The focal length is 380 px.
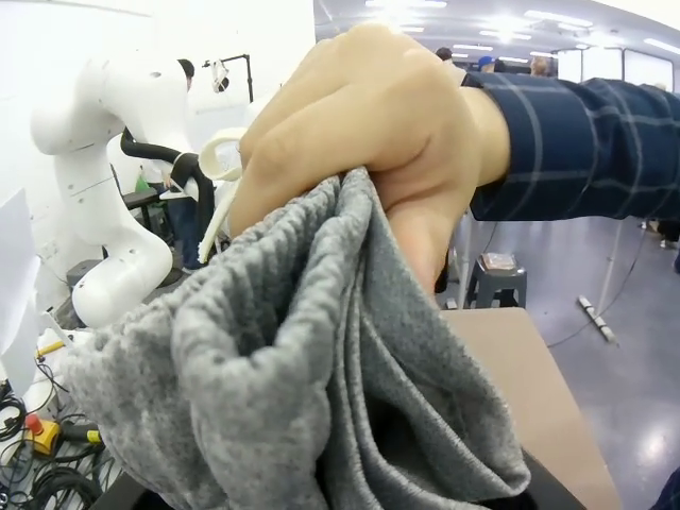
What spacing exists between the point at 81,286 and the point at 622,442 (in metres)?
1.983

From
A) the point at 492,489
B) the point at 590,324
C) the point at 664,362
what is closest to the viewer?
the point at 492,489

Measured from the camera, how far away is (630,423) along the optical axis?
133.3 centimetres

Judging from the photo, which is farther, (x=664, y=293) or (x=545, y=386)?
(x=664, y=293)

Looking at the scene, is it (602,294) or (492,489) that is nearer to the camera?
(492,489)

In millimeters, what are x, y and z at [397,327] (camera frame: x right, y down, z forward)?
(12, 13, 82)

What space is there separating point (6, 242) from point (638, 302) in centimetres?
327.0

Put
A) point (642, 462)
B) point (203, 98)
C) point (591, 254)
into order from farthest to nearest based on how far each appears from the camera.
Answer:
point (591, 254), point (203, 98), point (642, 462)

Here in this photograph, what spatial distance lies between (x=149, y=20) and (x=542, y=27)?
17.182ft

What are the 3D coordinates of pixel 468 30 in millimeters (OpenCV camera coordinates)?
(1859, -3419, 4654)

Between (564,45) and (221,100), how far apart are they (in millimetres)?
5216

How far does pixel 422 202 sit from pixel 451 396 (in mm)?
78

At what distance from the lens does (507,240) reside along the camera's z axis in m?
3.223

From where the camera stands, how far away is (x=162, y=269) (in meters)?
0.708

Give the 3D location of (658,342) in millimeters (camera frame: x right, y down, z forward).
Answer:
(1948, 466, 1751)

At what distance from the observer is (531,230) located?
3.412m

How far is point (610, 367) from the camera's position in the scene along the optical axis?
1.680 meters

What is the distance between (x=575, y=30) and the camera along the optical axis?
13.386ft

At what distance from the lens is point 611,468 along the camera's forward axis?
1.166 metres

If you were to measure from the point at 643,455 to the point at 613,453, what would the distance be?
0.540 feet

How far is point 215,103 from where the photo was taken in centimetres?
237.8

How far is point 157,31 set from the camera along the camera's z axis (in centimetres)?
316.8

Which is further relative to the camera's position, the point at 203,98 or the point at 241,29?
the point at 241,29
